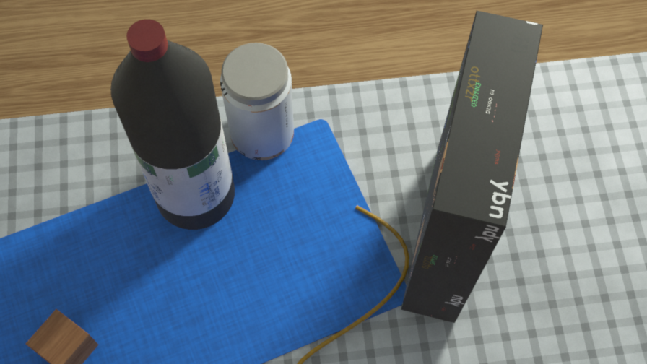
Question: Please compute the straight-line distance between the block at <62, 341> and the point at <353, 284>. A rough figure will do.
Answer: About 30 cm

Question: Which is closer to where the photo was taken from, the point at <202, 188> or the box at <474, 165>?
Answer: The box at <474, 165>

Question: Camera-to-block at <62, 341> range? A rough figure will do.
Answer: About 87 cm

